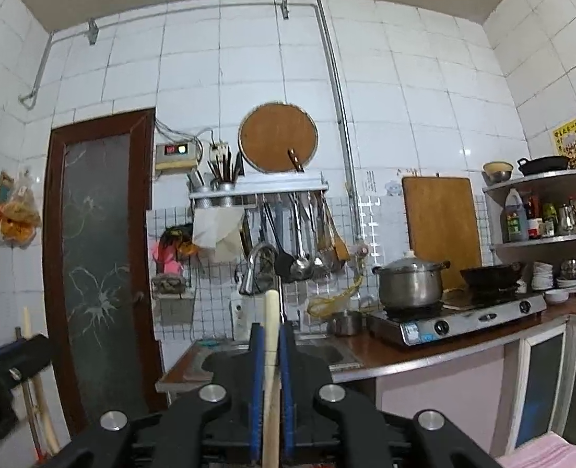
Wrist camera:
(1) Which object, point (x=255, y=319) or point (x=171, y=26), has more distance to the camera?
Solution: point (x=171, y=26)
(2) Is point (x=89, y=345) at less than 230 cm from the camera? Yes or no?
Solution: Yes
(3) What is the depth value of point (x=301, y=251) in cm?
Solution: 133
(4) How far away from the viewer does point (x=328, y=290) sit in cm?
Solution: 137
(5) Is point (x=460, y=72) farther from the camera than point (x=119, y=126), or is it the other way around?
Solution: point (x=460, y=72)
(6) Can you measure point (x=460, y=72) to point (x=119, y=126) in cm?
Solution: 205
